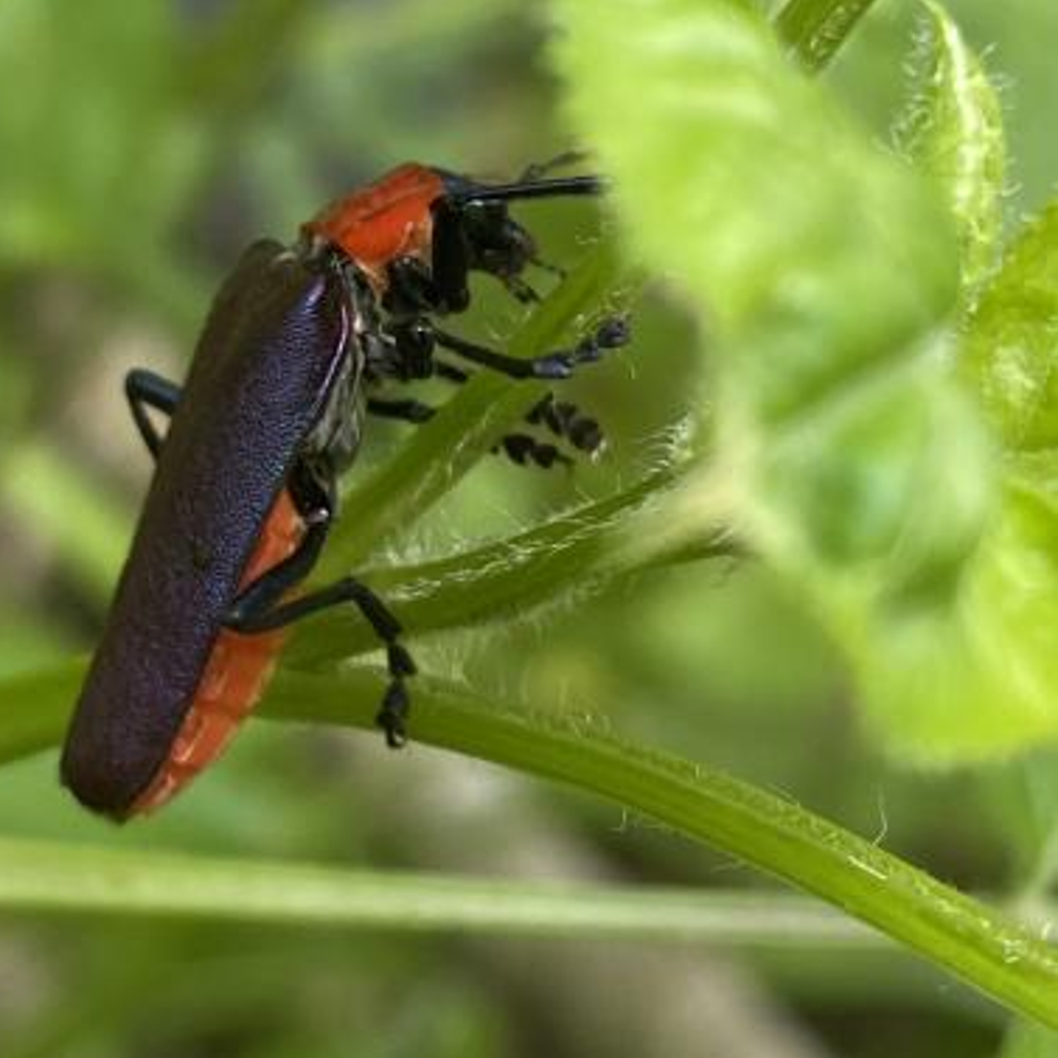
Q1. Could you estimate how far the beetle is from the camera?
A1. 82 mm

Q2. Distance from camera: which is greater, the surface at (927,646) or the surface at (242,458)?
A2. the surface at (242,458)

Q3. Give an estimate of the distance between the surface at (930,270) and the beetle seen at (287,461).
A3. 29 mm

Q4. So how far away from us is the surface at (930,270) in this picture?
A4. 55 mm

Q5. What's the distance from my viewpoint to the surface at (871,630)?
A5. 55 mm

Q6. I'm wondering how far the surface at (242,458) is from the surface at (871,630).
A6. 29 mm

